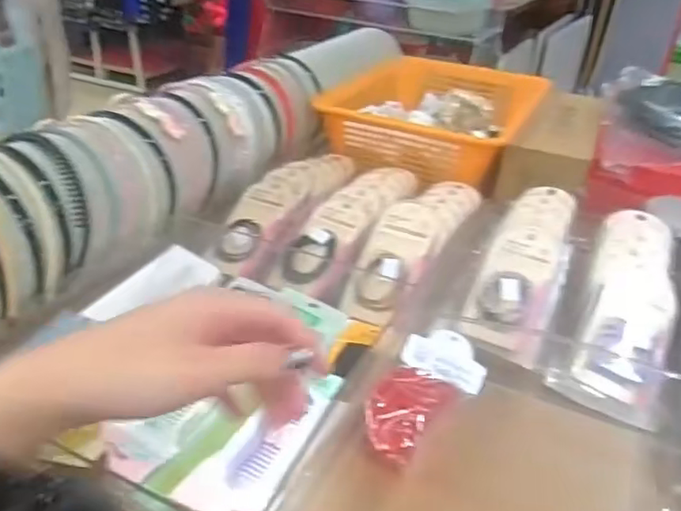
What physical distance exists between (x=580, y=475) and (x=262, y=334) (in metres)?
0.340

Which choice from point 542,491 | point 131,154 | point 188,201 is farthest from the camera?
point 188,201

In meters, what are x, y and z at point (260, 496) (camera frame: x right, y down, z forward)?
(-0.051, 0.155, 0.397)

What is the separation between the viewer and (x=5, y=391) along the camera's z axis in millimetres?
245

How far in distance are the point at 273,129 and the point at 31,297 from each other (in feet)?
1.357

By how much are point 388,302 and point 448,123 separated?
53.0cm

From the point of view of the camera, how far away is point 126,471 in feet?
1.309

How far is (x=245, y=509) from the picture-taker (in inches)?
15.38

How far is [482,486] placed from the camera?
50.0cm

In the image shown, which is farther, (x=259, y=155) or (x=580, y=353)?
(x=259, y=155)

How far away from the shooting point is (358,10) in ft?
9.016

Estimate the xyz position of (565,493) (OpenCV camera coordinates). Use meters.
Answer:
(0.176, 0.187, 0.488)

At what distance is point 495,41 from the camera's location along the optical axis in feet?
8.955

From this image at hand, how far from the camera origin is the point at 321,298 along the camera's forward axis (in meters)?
0.654

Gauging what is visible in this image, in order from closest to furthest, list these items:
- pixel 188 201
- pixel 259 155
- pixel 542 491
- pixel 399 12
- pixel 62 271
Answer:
pixel 542 491
pixel 62 271
pixel 188 201
pixel 259 155
pixel 399 12

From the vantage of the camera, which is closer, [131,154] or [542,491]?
[542,491]

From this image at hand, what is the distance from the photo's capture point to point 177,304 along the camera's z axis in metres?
0.284

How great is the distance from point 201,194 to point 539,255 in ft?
1.257

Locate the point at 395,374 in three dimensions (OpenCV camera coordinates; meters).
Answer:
(0.046, 0.100, 0.523)

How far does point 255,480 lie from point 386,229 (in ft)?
1.088

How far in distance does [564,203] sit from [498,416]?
0.325m

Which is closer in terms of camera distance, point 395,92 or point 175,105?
point 175,105

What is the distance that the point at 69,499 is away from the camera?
0.898 ft
